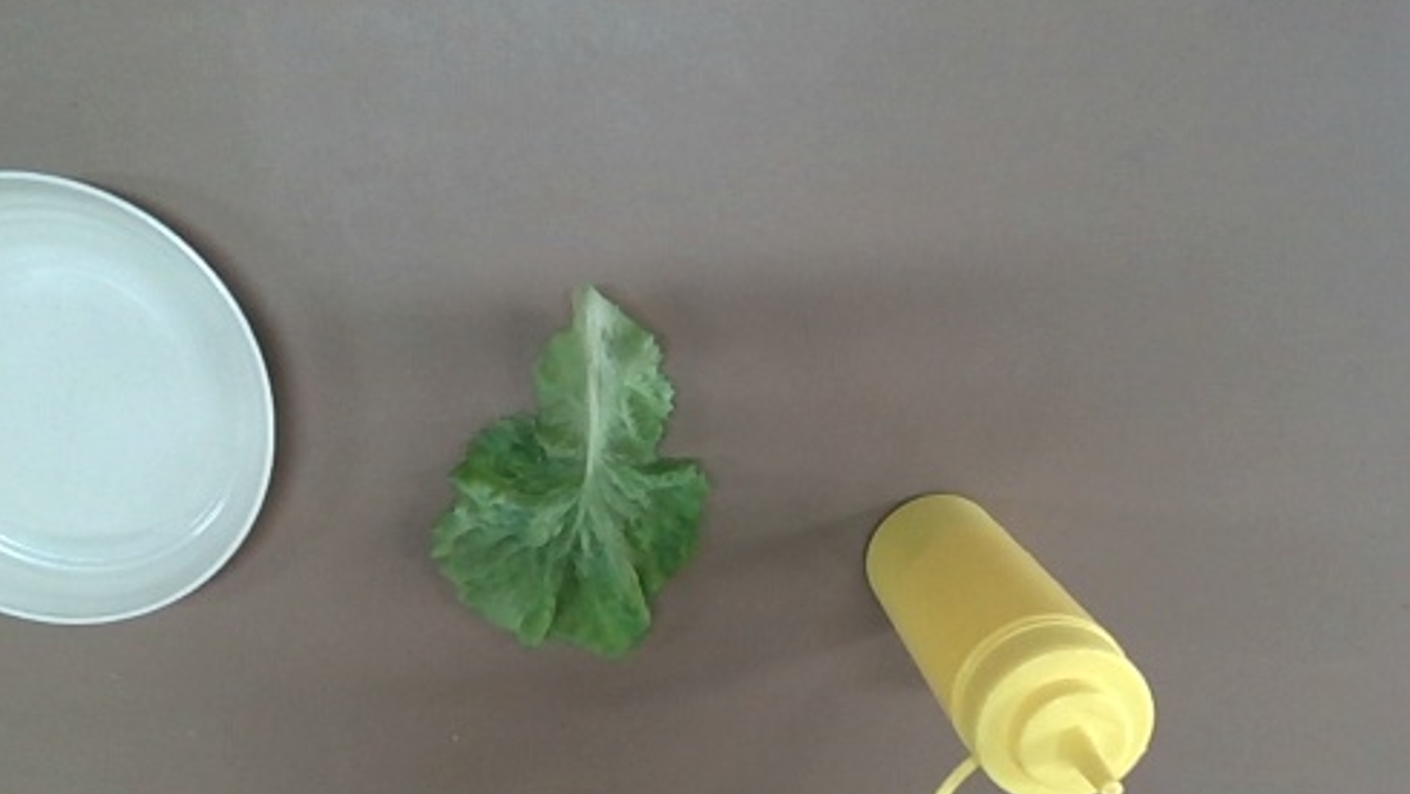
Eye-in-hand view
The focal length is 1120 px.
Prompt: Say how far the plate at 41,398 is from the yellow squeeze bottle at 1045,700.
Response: 17.0 in

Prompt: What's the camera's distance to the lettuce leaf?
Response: 19.9 in

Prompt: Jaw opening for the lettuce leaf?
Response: 4.3 in

